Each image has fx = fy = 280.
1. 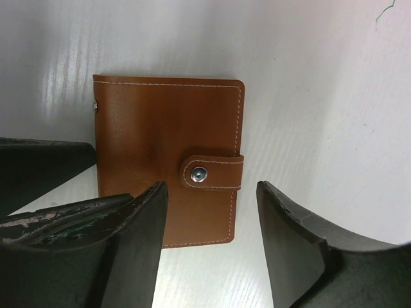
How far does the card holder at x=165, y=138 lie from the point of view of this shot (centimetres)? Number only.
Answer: 15.6
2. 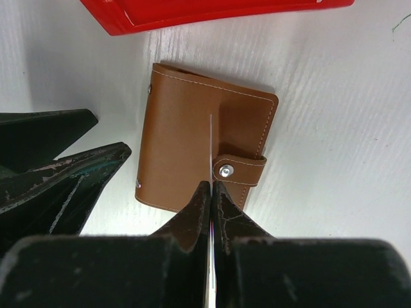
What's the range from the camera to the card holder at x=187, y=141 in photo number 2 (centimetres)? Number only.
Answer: 18.5
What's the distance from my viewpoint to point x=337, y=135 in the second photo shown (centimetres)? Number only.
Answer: 18.1
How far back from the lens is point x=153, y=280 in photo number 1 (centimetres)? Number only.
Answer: 11.9
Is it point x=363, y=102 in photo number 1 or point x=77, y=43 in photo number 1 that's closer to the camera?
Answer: point x=77, y=43 in photo number 1
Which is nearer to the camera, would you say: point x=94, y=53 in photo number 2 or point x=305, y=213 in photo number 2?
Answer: point x=94, y=53 in photo number 2
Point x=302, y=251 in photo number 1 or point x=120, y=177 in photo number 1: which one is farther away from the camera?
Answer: point x=120, y=177 in photo number 1
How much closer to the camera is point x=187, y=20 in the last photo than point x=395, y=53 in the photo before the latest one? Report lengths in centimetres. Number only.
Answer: 3.9
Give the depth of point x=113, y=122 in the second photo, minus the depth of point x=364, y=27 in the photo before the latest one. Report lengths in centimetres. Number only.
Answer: 3.3
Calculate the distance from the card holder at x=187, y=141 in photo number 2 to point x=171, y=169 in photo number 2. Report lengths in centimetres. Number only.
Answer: 2.6
